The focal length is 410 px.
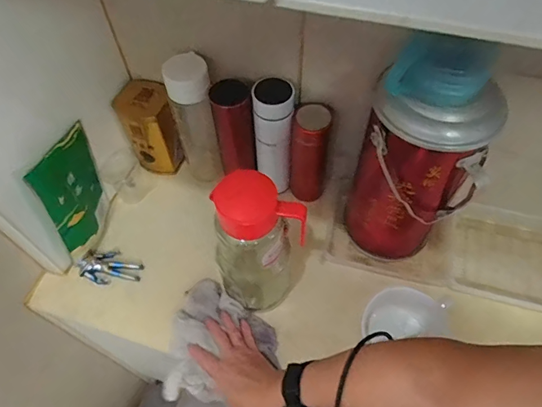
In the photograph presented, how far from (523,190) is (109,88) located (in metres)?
0.726

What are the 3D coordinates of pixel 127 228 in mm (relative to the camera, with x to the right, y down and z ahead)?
(-271, 46, 771)

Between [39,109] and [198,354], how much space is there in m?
0.420

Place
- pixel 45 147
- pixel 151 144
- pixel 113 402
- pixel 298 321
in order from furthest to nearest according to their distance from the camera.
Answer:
pixel 113 402 > pixel 151 144 > pixel 298 321 > pixel 45 147

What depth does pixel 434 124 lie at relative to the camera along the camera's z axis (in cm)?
45.5

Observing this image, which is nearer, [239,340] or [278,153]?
[239,340]

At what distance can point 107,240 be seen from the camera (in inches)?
29.66

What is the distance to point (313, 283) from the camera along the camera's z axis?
694 mm

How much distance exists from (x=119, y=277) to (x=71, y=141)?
0.239 meters

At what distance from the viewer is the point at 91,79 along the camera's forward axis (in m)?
0.669

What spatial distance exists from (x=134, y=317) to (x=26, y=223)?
0.726 feet

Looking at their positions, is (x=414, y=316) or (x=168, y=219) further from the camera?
(x=168, y=219)

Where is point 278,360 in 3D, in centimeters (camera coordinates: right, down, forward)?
(1.1, 24.5, 64.1)

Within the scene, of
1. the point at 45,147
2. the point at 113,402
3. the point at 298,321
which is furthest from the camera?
the point at 113,402

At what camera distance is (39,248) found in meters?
0.636

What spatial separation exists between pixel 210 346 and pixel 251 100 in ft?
1.227

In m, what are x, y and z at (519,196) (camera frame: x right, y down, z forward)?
(0.424, -0.012, 0.700)

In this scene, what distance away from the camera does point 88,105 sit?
67.5 cm

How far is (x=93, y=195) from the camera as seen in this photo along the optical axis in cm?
70.1

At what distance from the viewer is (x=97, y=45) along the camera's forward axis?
25.97 inches

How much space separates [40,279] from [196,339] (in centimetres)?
30.9

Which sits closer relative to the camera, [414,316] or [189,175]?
[414,316]

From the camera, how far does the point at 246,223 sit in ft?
1.538
